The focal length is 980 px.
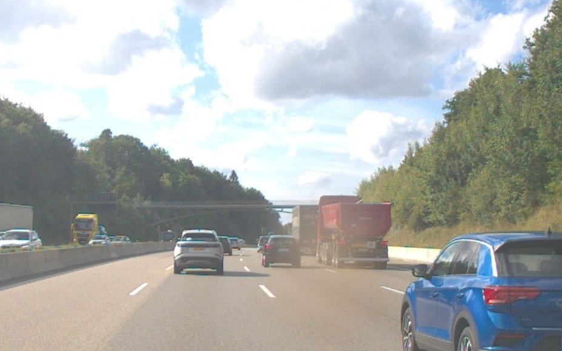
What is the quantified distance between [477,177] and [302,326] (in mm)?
56504

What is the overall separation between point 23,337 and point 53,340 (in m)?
0.61

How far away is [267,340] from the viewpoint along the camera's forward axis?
13992 mm

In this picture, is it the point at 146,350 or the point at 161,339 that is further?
the point at 161,339

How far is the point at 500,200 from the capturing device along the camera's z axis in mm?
61996

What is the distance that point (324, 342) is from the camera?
1399 cm

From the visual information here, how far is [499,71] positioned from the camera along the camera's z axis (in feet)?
207

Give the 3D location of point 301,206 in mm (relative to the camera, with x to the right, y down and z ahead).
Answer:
(1579, 2405, 78600)

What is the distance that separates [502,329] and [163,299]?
586 inches

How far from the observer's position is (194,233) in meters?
36.0

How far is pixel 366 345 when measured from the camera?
13693 mm

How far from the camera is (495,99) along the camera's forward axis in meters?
63.2

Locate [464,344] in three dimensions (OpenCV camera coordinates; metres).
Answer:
(1.76, 1.55, 9.50)

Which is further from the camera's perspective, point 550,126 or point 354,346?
point 550,126

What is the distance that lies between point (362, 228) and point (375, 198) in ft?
5.21

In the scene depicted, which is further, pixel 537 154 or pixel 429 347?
pixel 537 154

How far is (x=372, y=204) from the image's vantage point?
4610 centimetres

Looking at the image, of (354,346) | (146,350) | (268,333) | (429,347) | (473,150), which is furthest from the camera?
(473,150)

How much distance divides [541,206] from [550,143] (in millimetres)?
7677

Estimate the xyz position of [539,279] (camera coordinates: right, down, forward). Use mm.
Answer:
(2082, 805, 8034)

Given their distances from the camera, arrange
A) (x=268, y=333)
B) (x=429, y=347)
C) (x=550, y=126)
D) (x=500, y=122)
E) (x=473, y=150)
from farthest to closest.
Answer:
(x=473, y=150), (x=500, y=122), (x=550, y=126), (x=268, y=333), (x=429, y=347)

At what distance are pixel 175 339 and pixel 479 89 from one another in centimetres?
5213

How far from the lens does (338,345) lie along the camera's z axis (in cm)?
1375
